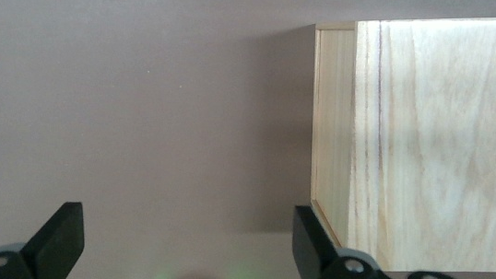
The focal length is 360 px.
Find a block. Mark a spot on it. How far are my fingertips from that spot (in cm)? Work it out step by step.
Where the fingertips would meet: at (188, 226), depth ≈ 16.4 cm
Block: at (407, 175), depth ≈ 46.8 cm
Forward = object depth - fingertip depth = 46.8 - 16.4 = 30.4 cm
Right of the fingertips ≈ 27.0 cm
Down from the fingertips ≈ 4.9 cm
Total distance = sqrt(forward^2 + right^2 + down^2) = sqrt(30.4^2 + 27.0^2 + 4.9^2) = 41.0 cm
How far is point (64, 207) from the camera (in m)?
0.15
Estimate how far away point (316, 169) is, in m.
0.66
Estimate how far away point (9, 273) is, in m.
0.10
